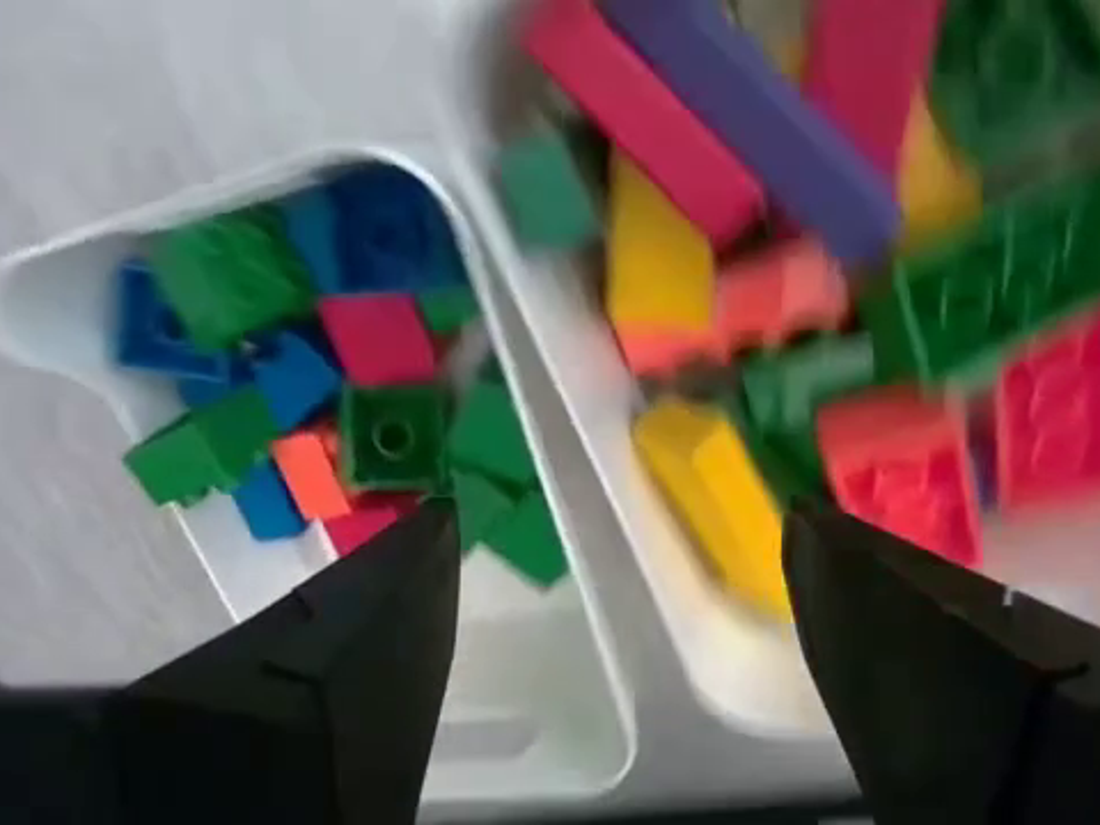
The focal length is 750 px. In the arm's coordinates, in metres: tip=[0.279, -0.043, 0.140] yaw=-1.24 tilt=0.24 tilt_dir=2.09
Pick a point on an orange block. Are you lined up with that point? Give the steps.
Orange block: at (892, 434)
Spot straight below the gripper: (674, 334)
Gap right in the picture ≈ 0.057 m
Gap up in the picture ≈ -0.019 m
Picture right, in the arm's axes = (cos(yaw), sin(yaw)) = (cos(-1.24), sin(-1.24)) = (0.325, -0.946)
Picture up, in the arm's axes = (-sin(yaw), cos(yaw)) = (0.946, 0.325)
Move = gap right × picture right + gap up × picture up = 0.057 × (0.325, -0.946) + (-0.019) × (0.946, 0.325) = (0.001, -0.060) m
New position = tip + move = (0.279, -0.043) + (0.001, -0.060) = (0.280, -0.103) m
Distance to move = √(0.001² + (-0.060)²) = 0.060 m
Lined up (within 0.02 m)? 0.060 ≥ 0.02, so no
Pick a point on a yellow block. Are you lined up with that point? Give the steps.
Yellow block: at (688, 443)
Spot straight below the gripper: (674, 334)
Gap right in the picture ≈ 0.007 m
Gap up in the picture ≈ -0.022 m
Picture right, in the arm's axes = (cos(yaw), sin(yaw)) = (cos(-1.24), sin(-1.24)) = (0.325, -0.946)
Picture up, in the arm's axes = (-sin(yaw), cos(yaw)) = (0.946, 0.325)
Move = gap right × picture right + gap up × picture up = 0.007 × (0.325, -0.946) + (-0.022) × (0.946, 0.325) = (-0.019, -0.014) m
New position = tip + move = (0.279, -0.043) + (-0.019, -0.014) = (0.260, -0.057) m
Distance to move = √((-0.019)² + (-0.014)²) = 0.024 m
Lined up (within 0.02 m)? 0.024 ≥ 0.02, so no
